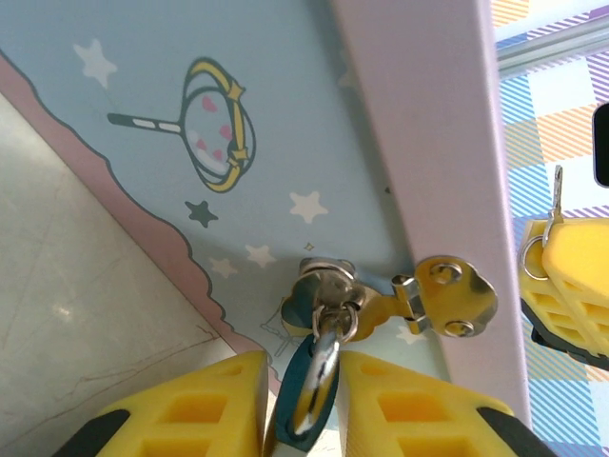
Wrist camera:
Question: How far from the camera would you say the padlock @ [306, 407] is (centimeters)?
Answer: Maybe 7.2 cm.

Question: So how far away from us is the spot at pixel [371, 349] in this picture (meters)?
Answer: Looks like 0.092 m.

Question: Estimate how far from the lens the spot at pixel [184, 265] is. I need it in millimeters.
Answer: Roughly 88 mm from the viewpoint.

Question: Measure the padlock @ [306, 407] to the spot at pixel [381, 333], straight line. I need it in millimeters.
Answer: I'd say 25 mm.

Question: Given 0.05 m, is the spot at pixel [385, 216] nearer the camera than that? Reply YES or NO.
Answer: NO

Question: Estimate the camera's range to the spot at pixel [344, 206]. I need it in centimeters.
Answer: That's 6.6 cm.

